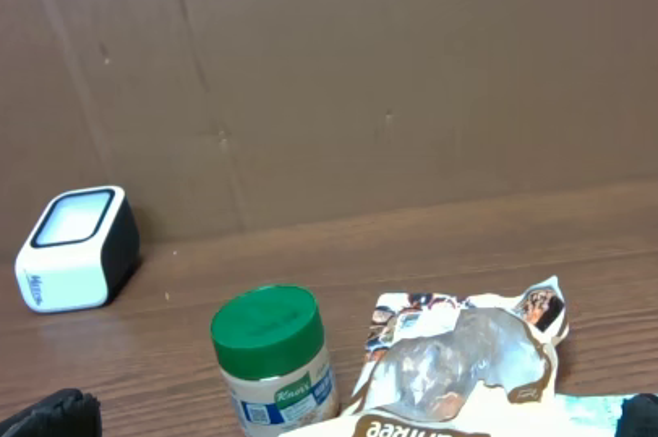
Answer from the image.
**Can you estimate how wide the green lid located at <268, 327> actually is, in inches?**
Close to 2.4 inches.

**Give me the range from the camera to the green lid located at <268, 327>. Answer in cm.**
The depth is 30.1 centimeters.

